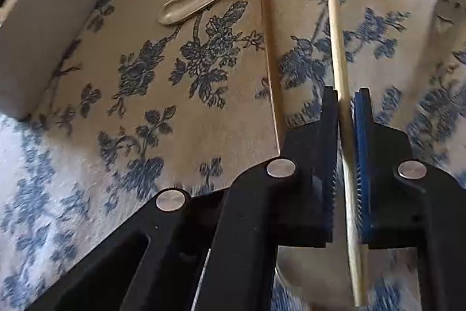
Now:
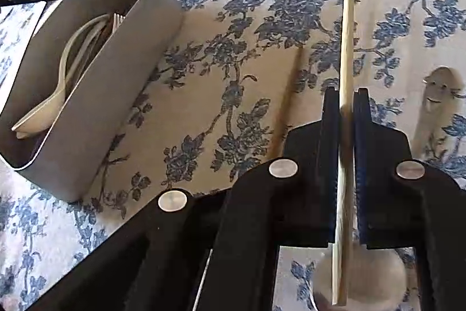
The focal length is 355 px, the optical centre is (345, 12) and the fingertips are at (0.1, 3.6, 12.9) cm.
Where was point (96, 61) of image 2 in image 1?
out of view
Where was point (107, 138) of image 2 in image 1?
[62, 46]
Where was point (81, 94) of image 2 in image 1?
out of view
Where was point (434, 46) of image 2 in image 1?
out of view
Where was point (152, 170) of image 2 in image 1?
[104, 81]
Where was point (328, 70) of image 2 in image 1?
out of view
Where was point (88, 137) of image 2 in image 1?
[42, 44]
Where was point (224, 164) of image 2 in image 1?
[185, 77]
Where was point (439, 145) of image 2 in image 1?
[449, 73]
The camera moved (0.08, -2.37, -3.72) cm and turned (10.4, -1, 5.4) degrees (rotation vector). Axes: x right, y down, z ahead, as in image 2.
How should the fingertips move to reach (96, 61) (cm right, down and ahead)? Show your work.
Match in image 1: out of view, so can't triangulate
Depth ≈ 19.7 cm
Right of the camera ≈ -17.0 cm
Down from the camera ≈ 3.3 cm
Offset = (right, down, depth) − fingertips = (-17.0, 3.3, 19.7) − (0.1, 3.6, 12.9) = (-17.1, -0.3, 6.8) cm
Between the fingers? no
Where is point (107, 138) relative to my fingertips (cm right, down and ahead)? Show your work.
Match in image 1: (62, 46)
Lens distortion: too large to triangulate
Depth ≈ 20.4 cm
Right of the camera ≈ -17.4 cm
Down from the camera ≈ 9.2 cm
Offset = (right, down, depth) − fingertips = (-17.4, 9.2, 20.4) − (0.1, 3.6, 12.9) = (-17.5, 5.6, 7.5) cm
Between the fingers? no
